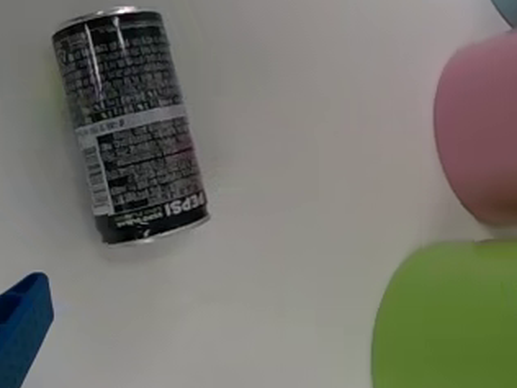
How wide does the hand have to open to take the can at (126, 107)?
[a] 10.9 cm
[b] 51.7 cm
[c] 5.0 cm
[d] 23.7 cm
Answer:
c
